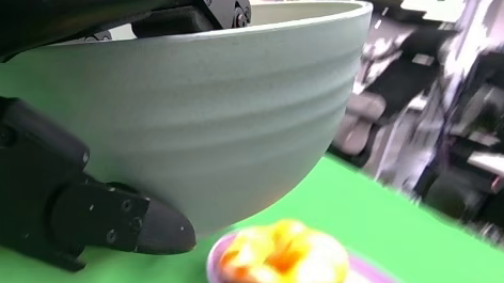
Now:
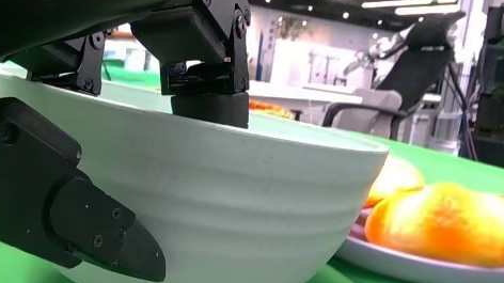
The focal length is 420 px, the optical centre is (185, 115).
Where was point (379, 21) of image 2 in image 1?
[384, 11]
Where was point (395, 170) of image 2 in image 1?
[321, 260]
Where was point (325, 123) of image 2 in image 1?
hidden
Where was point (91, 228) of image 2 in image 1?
on the gripper
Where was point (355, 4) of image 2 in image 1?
out of view
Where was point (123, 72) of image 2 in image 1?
hidden
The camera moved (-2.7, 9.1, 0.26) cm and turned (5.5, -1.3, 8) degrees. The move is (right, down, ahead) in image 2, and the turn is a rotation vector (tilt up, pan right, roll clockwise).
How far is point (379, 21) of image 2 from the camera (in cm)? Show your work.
Match in image 1: (384, 11)
Lens distortion: small
Without the rotation = (384, 11) rotated by (-5.5, 1.3, -8) degrees = (378, 25)
Parallax in y = 25 − 21 = 4 px, too small to triangulate
Estimated depth ≈ 603.0 cm
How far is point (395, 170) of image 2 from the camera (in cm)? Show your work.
Match in image 1: (321, 260)
Lens distortion: small
Without the rotation = (321, 260) rotated by (-5.5, 1.3, -8) degrees = (360, 286)
Parallax in y = 286 − 170 = 116 px
Pixels from centre = 286 − 115 = 171 px
Depth = (focal length × move down − pixels from centre × move ahead) ÷ parallax = (420 × 9.1 − 171 × 0.26) ÷ 116 = (3822 − 44.46) ÷ 116 = 3777.54 ÷ 116 = 32.6 cm
